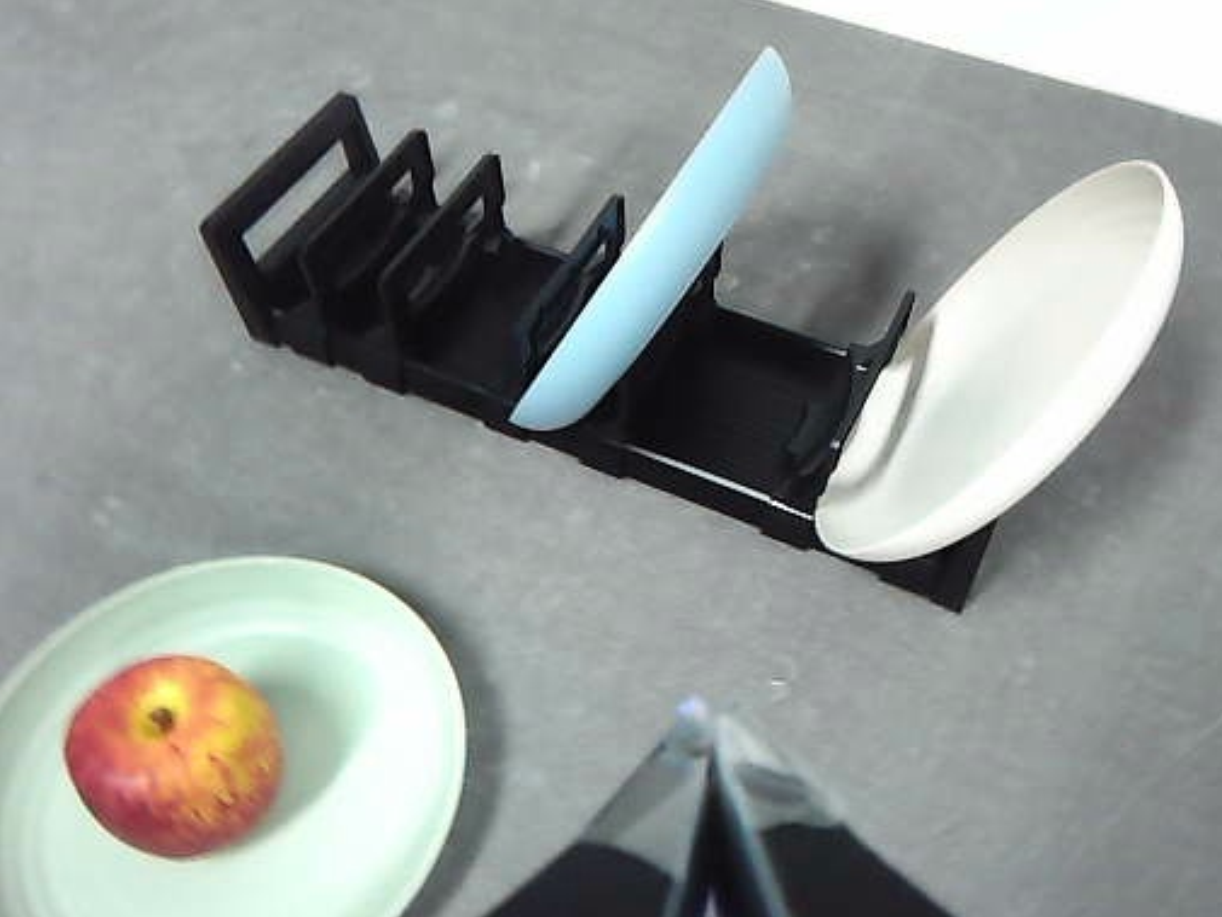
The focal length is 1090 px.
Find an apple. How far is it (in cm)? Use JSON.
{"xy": [175, 756], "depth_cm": 39.4}
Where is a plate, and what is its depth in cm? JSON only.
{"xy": [359, 729], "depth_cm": 46.3}
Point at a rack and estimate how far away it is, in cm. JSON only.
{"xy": [480, 318], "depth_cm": 59.6}
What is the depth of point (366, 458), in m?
0.549
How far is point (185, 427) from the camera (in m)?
0.557
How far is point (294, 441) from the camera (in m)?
0.554
